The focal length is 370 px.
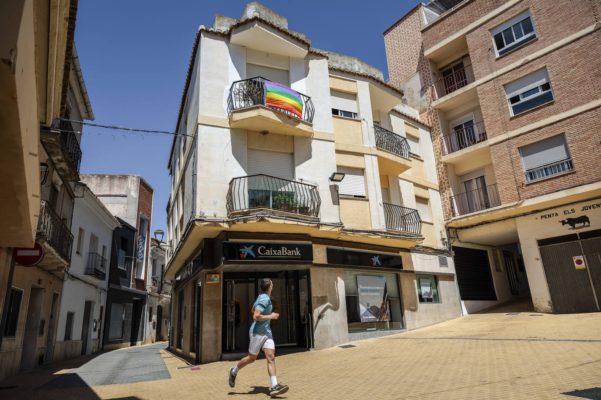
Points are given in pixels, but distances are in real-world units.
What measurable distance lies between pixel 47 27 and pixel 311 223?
831 cm

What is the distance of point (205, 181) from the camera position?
11133 millimetres

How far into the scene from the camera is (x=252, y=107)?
38.1 feet

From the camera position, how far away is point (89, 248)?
1888 centimetres

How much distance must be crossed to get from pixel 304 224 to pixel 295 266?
4.65 feet

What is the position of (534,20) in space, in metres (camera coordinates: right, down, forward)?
(9.82, -7.56, 15.66)

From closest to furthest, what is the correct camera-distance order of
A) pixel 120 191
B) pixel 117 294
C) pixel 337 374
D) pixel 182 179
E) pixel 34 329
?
pixel 337 374
pixel 34 329
pixel 182 179
pixel 117 294
pixel 120 191

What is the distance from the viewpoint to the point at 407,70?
2086 cm

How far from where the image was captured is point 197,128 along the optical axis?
38.3 feet

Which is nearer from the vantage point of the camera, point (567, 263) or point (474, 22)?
point (567, 263)

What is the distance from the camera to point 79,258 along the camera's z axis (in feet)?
56.3

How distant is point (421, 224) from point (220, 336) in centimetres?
947

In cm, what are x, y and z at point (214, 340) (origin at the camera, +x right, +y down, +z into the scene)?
(-244, 397, 1053)

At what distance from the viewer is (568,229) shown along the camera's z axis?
45.3 feet

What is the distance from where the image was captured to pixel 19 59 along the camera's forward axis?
223 cm

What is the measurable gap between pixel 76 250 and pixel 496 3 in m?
22.0

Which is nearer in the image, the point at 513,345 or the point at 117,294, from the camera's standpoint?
the point at 513,345

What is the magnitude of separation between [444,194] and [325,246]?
8500mm

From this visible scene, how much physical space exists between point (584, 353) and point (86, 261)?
19.4 m

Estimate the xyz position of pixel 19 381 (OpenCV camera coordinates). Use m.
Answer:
(-6.70, 4.33, 8.89)

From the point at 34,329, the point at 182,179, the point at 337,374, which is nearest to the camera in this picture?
the point at 337,374

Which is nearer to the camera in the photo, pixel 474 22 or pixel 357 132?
pixel 357 132

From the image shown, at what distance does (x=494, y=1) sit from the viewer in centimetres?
1692
